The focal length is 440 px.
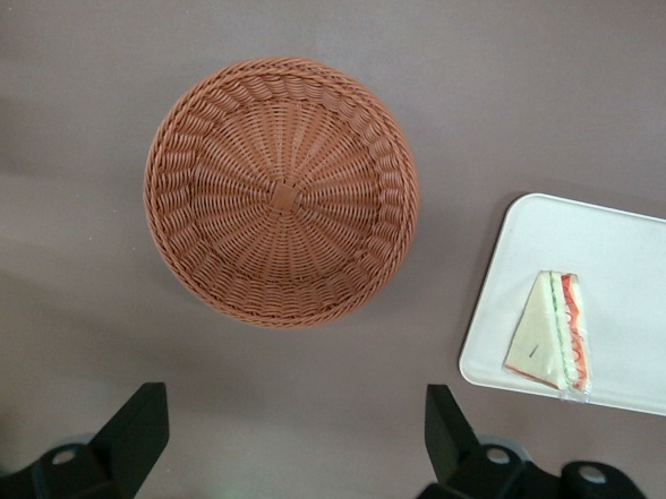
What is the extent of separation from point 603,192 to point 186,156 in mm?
493

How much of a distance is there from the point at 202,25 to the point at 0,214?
331mm

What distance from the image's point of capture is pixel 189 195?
50.6 centimetres

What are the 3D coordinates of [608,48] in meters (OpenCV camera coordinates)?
(0.305, -0.223, 0.483)

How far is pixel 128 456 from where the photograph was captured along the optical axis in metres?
0.120

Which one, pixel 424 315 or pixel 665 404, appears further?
pixel 665 404

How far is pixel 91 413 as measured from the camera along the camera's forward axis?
60.6 cm

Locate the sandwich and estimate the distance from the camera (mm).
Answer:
(555, 340), 506 mm

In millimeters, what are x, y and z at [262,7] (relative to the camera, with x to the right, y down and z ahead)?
(-75, -258, 465)

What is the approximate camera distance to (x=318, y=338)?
0.579 m

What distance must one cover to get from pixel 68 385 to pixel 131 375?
0.294ft

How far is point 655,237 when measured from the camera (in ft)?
1.792

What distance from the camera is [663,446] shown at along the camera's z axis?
64.0 cm

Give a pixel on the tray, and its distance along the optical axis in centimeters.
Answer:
(634, 255), 55.3 centimeters

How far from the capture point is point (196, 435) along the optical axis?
0.619m

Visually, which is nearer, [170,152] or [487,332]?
[170,152]

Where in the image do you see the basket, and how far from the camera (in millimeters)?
(281, 206), 507 millimeters

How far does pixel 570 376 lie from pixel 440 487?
18.85 inches

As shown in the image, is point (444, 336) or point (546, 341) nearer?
point (546, 341)

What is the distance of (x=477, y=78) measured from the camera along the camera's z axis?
49.0 cm
